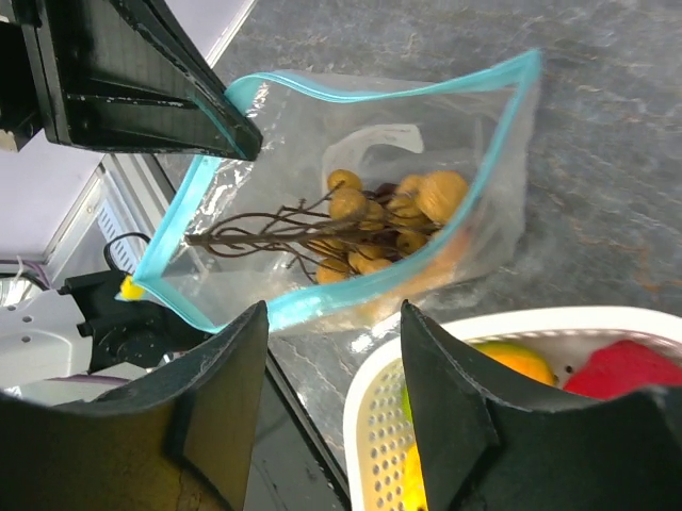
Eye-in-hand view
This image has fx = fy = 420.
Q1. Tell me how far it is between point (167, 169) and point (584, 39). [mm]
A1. 473mm

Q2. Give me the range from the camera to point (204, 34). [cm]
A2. 53.0cm

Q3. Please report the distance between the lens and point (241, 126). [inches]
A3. 7.5in

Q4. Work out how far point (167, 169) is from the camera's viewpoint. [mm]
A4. 543mm

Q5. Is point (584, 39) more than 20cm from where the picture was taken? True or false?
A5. true

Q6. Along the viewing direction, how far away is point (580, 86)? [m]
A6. 0.308m

